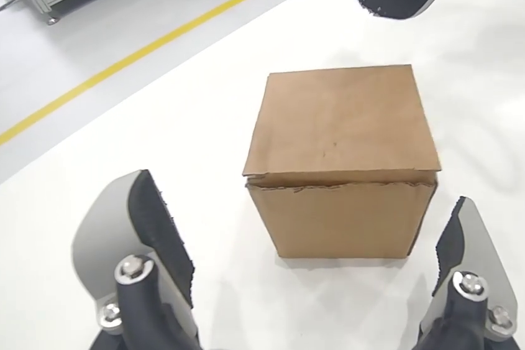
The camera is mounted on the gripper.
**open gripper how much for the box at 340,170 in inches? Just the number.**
3.2

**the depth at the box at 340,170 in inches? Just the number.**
4.8

